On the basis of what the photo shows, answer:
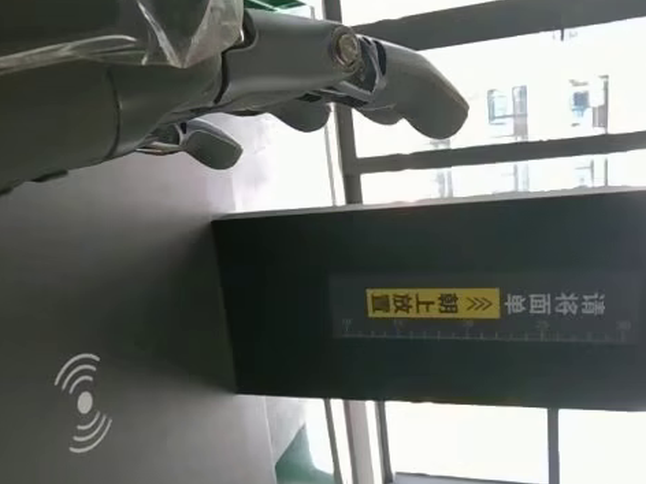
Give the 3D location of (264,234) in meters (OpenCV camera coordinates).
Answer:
(-0.043, -0.005, 0.432)

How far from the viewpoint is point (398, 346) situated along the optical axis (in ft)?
1.346

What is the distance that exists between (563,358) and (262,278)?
214 mm

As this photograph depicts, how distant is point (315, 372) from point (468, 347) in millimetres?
114

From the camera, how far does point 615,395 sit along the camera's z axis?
378mm

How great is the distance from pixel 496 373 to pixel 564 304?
0.065 metres

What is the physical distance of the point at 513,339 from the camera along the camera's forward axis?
1.274 feet

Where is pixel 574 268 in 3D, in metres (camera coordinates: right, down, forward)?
(0.157, 0.017, 0.372)

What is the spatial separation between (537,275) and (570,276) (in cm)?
2.0

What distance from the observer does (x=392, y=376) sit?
16.38 inches

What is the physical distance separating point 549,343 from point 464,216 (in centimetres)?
9.9

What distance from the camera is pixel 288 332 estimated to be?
43.7 cm

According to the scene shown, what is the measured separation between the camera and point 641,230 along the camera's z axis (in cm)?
35.8

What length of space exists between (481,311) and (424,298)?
37mm

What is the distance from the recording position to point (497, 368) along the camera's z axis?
39.5cm

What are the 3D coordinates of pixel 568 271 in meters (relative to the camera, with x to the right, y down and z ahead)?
(0.154, 0.019, 0.373)

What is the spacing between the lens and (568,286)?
14.72 inches

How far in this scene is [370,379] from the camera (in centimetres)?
42.2
